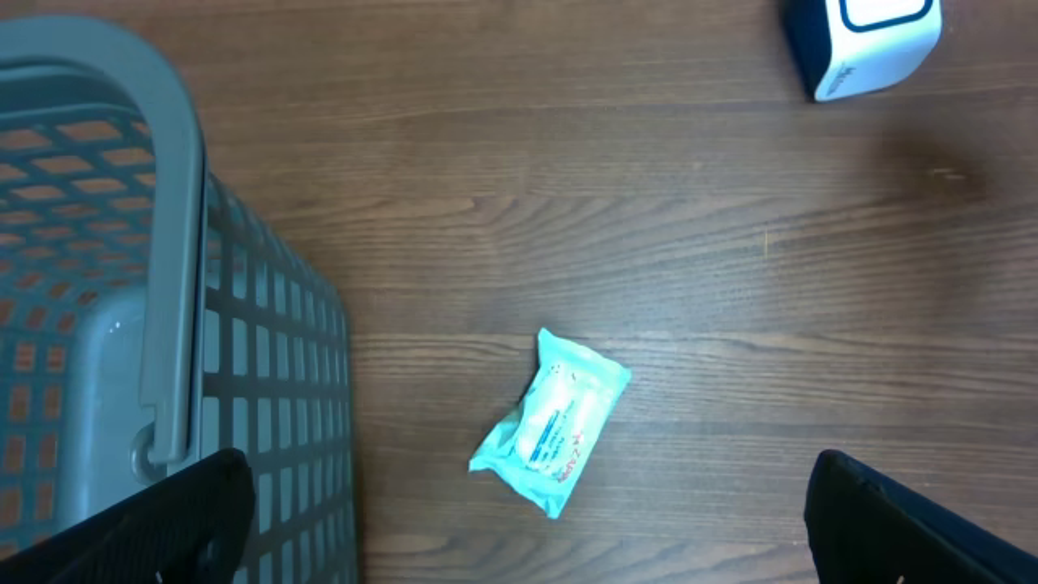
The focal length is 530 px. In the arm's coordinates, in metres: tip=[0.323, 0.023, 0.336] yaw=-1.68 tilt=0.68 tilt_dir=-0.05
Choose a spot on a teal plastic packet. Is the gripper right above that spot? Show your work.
Teal plastic packet: pixel (536, 448)
Where the gripper would land: (537, 429)
Gap right in the image: about -0.002 m
Gap up in the image: about -0.013 m
Image right, in the arm's axes = (cos(yaw), sin(yaw)) = (cos(-1.68), sin(-1.68)) = (-0.109, -0.994)
Image up, in the arm's axes = (-sin(yaw), cos(yaw)) = (0.994, -0.109)
Move = gap right * image right + gap up * image up = -0.002 * (-0.109, -0.994) + (-0.013) * (0.994, -0.109) = (-0.013, 0.003) m
Target = tip + move = (0.323, 0.023) + (-0.013, 0.003) = (0.310, 0.026) m
Distance to move = sqrt((-0.013)^2 + 0.003^2) = 0.013 m
Lined up (within 0.02 m)? 0.013 < 0.02, so yes
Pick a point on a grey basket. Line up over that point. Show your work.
Grey basket: pixel (174, 362)
Where the gripper would land: (537, 429)
Gap right in the image: about -0.113 m
Gap up in the image: about 0.026 m
Image right, in the arm's axes = (cos(yaw), sin(yaw)) = (cos(-1.68), sin(-1.68)) = (-0.109, -0.994)
Image up, in the arm's axes = (-sin(yaw), cos(yaw)) = (0.994, -0.109)
Move = gap right * image right + gap up * image up = -0.113 * (-0.109, -0.994) + 0.026 * (0.994, -0.109) = (0.038, 0.109) m
Target = tip + move = (0.323, 0.023) + (0.038, 0.109) = (0.361, 0.132) m
Distance to move = sqrt(0.038^2 + 0.109^2) = 0.115 m
Lined up before moving (within 0.02 m)? 0.115 >= 0.02, so no
